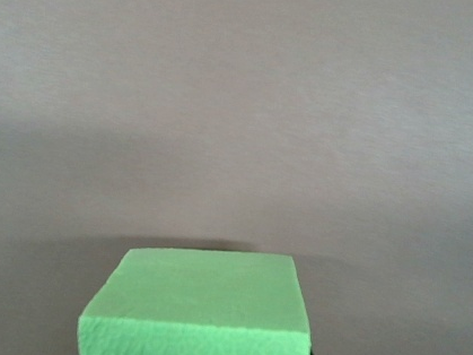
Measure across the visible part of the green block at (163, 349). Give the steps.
Real size ≈ 5.9 cm
Endpoints: (79, 349), (309, 349)
Size in the image = 309 − 79 = 230 px
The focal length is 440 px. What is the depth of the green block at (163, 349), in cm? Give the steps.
Distance = focal length × real size / size in the image = 440 × 5.9 / 230 = 11.3 cm
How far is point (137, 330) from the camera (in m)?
0.110
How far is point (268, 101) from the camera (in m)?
0.184
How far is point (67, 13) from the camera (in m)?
0.178
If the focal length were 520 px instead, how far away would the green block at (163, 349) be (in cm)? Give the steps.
Distance = focal length × real size / size in the image = 520 × 5.9 / 230 = 13.3 cm
